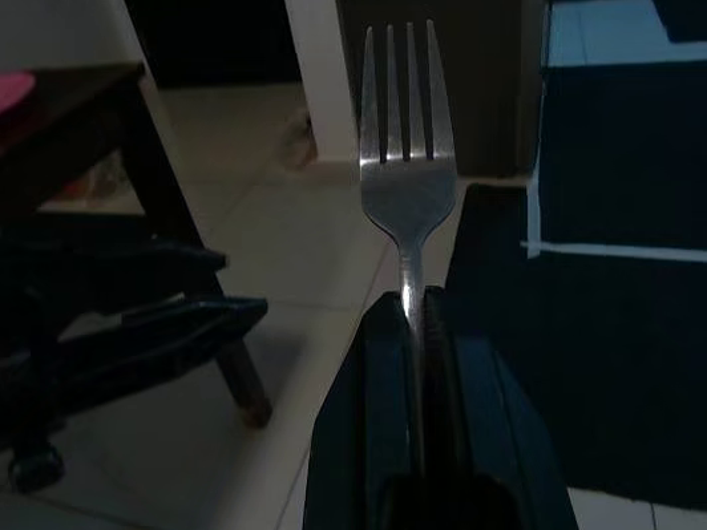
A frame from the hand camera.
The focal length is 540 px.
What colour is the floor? The floor is a pale, off-white colour.
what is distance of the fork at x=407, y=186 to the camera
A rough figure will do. around 5 in
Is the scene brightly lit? No, it is dim.
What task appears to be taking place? Holding a fork with a gripper.
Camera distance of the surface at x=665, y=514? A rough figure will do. around 33 in
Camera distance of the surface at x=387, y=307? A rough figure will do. around 4 in
